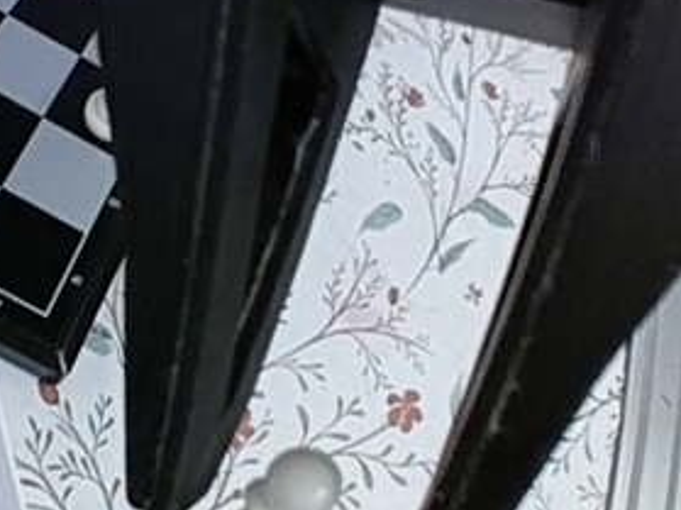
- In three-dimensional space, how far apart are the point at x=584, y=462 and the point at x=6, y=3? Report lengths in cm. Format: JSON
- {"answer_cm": 31.5}
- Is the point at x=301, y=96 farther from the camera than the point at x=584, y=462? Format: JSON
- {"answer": false}
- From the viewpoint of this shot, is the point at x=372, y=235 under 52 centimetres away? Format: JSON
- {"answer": true}
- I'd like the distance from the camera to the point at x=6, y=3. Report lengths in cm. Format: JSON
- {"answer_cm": 27.8}
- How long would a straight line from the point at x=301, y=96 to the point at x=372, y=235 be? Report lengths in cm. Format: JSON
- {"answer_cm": 24.2}
